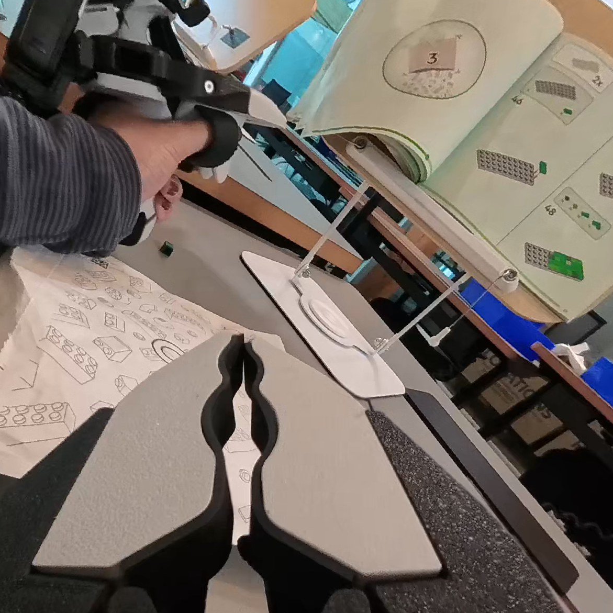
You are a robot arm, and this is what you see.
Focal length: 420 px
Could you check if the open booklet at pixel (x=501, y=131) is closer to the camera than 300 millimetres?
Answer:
nope
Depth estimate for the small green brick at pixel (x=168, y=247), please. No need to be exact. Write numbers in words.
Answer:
three hundred sixty-four millimetres
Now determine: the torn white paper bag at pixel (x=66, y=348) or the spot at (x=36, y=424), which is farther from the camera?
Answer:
the torn white paper bag at pixel (x=66, y=348)
